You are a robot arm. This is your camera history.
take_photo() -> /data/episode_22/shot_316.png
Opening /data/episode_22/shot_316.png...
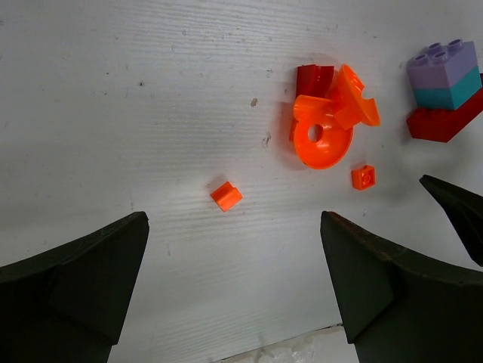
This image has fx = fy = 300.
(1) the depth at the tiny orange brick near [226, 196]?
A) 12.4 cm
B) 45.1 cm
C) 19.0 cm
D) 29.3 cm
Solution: C) 19.0 cm
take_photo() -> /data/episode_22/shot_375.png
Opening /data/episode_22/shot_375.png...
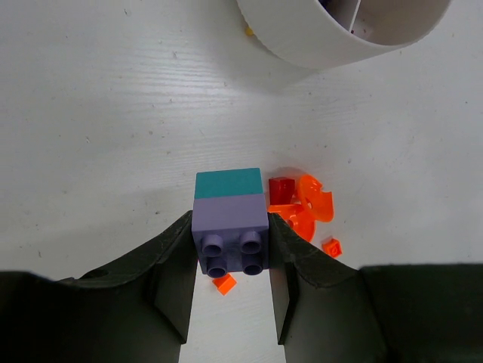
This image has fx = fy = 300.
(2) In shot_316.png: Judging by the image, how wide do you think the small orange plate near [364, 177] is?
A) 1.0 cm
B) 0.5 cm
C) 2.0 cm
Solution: C) 2.0 cm
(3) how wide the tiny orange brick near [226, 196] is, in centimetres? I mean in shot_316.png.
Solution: 1.7 cm.
